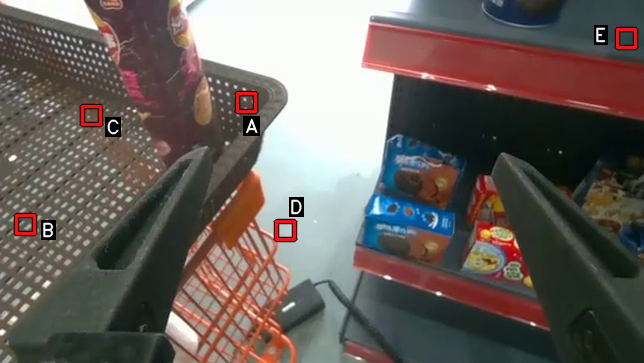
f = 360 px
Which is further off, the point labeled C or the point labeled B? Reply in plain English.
Of the point labeled C and the point labeled B, the one with the larger depth is the point labeled C.

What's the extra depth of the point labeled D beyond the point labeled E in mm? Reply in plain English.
The extra depth of the point labeled D over the point labeled E is 1026 mm.

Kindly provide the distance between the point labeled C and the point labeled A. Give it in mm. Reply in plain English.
The Euclidean distance from the point labeled C to the point labeled A measures 216 mm.

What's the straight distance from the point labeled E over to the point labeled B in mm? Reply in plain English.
The distance of the point labeled E from the point labeled B is about 553 mm.

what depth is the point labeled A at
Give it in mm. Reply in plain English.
In camera coordinates, the point labeled A has a depth of 374 mm.

